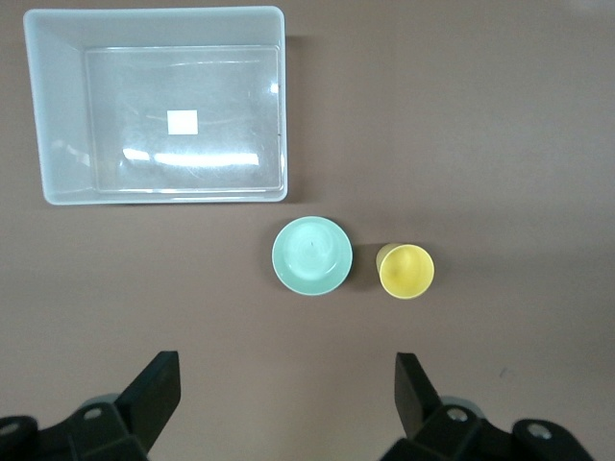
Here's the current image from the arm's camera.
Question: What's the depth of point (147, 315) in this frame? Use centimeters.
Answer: about 61.3 centimeters

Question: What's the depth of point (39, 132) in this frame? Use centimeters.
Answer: about 47.7 centimeters

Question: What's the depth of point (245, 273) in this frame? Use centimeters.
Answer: about 60.5 centimeters

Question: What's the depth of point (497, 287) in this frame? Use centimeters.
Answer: about 61.2 centimeters

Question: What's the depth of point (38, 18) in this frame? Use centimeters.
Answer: about 46.6 centimeters

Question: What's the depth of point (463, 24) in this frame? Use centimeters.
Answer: about 55.5 centimeters

